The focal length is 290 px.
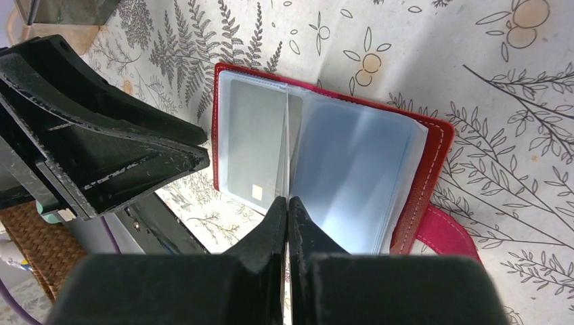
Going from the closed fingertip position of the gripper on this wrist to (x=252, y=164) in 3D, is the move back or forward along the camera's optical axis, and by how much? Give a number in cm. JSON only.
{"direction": "forward", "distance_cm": 5.3}

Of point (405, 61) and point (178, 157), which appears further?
point (178, 157)

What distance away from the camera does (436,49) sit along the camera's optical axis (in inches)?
4.90

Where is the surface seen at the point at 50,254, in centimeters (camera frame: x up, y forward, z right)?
(-18.7, 60.8, -50.3)

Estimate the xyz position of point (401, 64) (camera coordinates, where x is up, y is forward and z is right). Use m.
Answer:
(0.047, 0.135, 0.052)

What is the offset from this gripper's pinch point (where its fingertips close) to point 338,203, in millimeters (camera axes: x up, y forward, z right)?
(-3, 18, 28)

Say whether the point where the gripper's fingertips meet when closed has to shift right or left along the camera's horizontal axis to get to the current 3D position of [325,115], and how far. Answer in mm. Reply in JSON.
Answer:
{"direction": "right", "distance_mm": 20}

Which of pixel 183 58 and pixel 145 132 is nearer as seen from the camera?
pixel 145 132

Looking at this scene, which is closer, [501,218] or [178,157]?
[501,218]

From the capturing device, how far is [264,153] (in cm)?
19.4

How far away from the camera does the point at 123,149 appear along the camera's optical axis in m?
0.189

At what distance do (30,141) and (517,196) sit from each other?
0.811 feet

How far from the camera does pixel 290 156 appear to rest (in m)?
0.181

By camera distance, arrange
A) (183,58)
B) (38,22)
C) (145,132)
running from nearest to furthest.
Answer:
(145,132)
(183,58)
(38,22)

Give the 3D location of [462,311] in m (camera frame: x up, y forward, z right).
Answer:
(-0.015, 0.030, 0.018)

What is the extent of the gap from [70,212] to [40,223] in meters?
0.631

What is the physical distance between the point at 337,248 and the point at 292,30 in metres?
0.131

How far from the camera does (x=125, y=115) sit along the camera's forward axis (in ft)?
0.692

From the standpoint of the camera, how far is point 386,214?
151 millimetres

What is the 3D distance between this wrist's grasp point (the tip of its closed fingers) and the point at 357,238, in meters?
0.048

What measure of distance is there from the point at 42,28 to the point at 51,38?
0.402 feet

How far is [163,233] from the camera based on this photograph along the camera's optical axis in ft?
1.180

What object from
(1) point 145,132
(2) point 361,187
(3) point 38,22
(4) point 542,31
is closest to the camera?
(4) point 542,31

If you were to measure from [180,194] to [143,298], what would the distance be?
0.952 feet

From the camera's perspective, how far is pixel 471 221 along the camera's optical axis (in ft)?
0.443

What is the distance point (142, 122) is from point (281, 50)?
0.118 m

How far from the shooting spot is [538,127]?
4.36 inches
